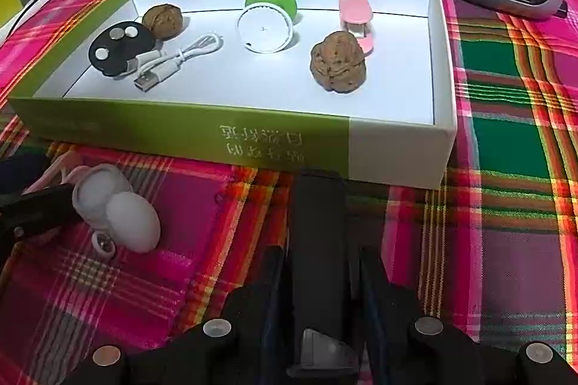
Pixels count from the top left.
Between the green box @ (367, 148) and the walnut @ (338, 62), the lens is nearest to the green box.
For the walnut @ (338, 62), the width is 0.03 meters.
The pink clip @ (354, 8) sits 0.20 meters from the camera.
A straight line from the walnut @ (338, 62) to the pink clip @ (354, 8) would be 0.05 meters long.
